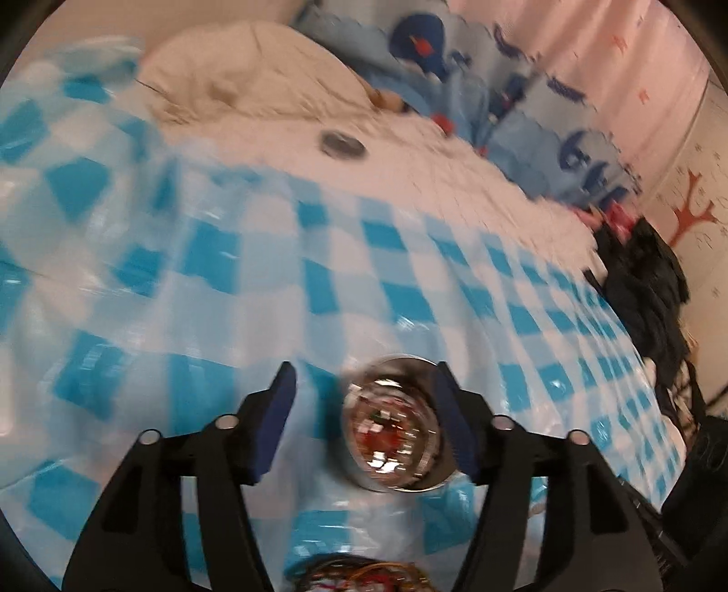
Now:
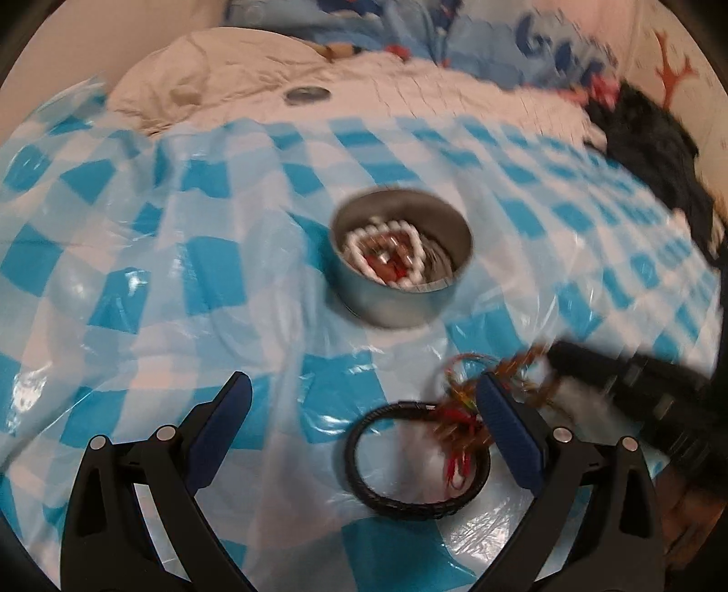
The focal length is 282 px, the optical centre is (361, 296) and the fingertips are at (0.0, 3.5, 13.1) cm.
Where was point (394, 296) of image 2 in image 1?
[377, 481]
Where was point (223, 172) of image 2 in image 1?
[235, 251]
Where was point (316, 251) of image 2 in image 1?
[319, 407]
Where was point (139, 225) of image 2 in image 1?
[124, 273]
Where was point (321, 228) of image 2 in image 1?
[328, 378]
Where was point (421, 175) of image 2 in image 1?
[435, 310]
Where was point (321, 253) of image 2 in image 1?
[323, 412]
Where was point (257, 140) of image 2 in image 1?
[281, 218]
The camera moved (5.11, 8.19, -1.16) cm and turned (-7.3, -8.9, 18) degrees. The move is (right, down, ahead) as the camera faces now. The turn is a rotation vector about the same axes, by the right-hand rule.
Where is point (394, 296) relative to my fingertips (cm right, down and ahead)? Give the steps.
Same point in image 1: (377, 481)
Lens distortion: too large to triangulate
Depth by eye ≈ 15.3 cm
Right of the camera = (x - centre x) * depth / focal length = (394 - 361) * 15.3 / 282 = 1.8 cm
Down from the camera = (y - centre y) * depth / focal length = (296 - 296) * 15.3 / 282 = 0.0 cm
Offset = (right, down, depth) - fingertips = (1.8, 0.0, 15.3) - (0.0, 3.5, 13.1) = (1.8, -3.5, 2.2) cm
If I closed now, would that point be between the fingertips? no
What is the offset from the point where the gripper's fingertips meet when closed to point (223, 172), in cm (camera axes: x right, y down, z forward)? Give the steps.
Same point in image 1: (235, 251)
Lens distortion: too large to triangulate
Depth by eye ≈ 21.8 cm
Right of the camera ≈ -12.7 cm
Down from the camera ≈ -11.4 cm
Offset = (right, down, depth) - fingertips = (-12.7, -11.4, 21.8) - (0.0, 3.5, 13.1) = (-12.7, -14.9, 8.7) cm
If I closed now, would that point be between the fingertips? no
